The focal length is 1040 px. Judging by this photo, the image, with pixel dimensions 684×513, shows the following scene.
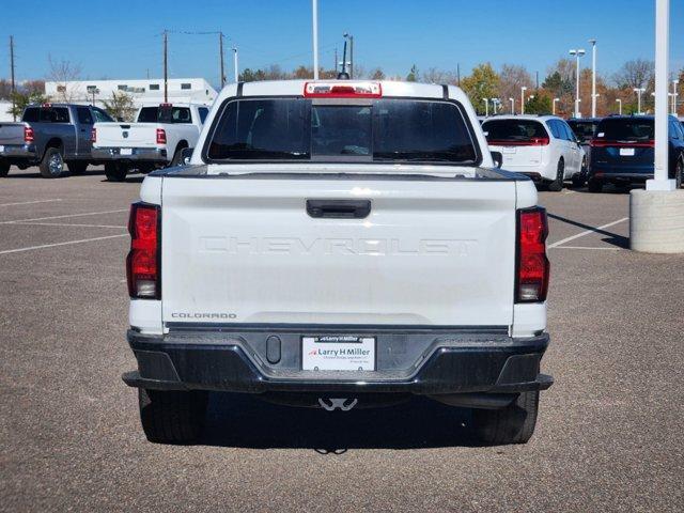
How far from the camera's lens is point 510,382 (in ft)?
15.1

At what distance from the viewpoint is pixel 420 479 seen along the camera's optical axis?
4941 millimetres

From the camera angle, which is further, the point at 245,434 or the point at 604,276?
the point at 604,276

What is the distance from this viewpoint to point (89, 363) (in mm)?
7363

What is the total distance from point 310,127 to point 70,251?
27.0 feet

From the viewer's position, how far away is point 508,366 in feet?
15.0

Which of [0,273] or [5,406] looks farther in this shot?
[0,273]

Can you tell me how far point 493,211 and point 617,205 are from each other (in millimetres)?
18348

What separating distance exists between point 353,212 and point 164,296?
91cm

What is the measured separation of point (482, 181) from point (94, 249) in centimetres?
1009

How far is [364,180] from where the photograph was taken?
4531mm

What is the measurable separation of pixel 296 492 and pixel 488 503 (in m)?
0.87

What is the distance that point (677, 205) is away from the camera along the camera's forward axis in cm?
1359

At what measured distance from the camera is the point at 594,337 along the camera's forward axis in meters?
8.38

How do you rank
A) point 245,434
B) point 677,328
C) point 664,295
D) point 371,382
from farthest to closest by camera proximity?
1. point 664,295
2. point 677,328
3. point 245,434
4. point 371,382

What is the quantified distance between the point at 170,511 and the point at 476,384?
1.45 m

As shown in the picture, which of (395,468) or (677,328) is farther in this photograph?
(677,328)

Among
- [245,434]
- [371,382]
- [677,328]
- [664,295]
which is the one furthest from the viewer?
[664,295]

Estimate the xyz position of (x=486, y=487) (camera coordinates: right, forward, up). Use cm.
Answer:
(68, 483, -108)

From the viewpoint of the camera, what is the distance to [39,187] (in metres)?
27.1

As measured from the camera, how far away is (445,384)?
456cm

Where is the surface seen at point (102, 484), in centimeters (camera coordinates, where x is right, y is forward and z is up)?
(-112, 484, -107)

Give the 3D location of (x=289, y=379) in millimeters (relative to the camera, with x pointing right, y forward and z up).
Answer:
(-232, 4535, -541)
